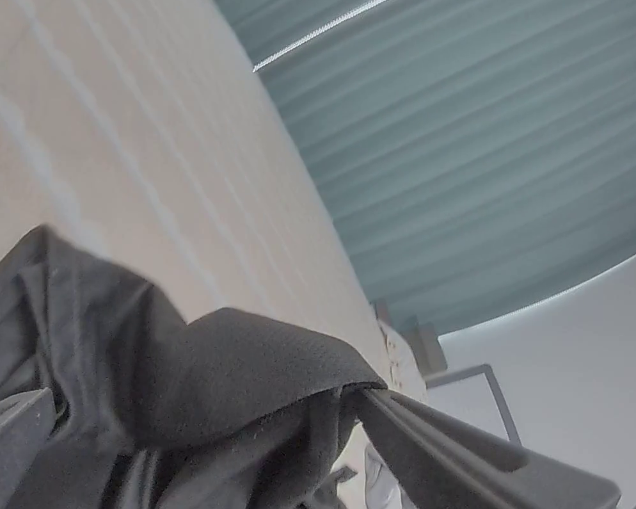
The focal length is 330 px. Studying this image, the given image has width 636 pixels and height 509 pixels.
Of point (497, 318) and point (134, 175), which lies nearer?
point (134, 175)

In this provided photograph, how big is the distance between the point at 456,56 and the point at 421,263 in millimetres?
949

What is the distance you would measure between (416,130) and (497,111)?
1.233 feet

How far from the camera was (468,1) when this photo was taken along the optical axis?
114.7 centimetres

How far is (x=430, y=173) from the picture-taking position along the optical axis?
1494 millimetres

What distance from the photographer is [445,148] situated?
1.438m

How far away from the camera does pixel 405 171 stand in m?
1.486

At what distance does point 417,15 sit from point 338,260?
3.368ft

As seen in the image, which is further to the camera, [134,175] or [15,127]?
[134,175]

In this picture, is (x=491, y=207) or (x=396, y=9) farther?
(x=491, y=207)

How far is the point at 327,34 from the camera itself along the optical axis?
1.203 m

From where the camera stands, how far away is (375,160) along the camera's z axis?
1.462 meters

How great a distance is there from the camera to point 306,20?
1.173 metres

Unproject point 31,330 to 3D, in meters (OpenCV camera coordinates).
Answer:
(-0.105, 0.032, 0.093)

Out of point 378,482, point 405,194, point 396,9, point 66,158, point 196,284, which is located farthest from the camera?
point 405,194

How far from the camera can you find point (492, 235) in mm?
1643

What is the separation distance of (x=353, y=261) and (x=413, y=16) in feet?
3.661

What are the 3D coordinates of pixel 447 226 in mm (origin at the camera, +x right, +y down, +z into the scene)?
(621, -123, 1621)

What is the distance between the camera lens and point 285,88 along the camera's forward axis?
51.13 inches

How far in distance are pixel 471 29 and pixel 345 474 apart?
154.3 centimetres

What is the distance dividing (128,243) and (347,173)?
1379 mm

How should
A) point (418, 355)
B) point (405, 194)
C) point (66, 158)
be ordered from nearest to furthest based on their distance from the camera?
point (66, 158), point (405, 194), point (418, 355)

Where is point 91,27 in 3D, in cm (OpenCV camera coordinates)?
(-17.9, -19.8, 20.0)
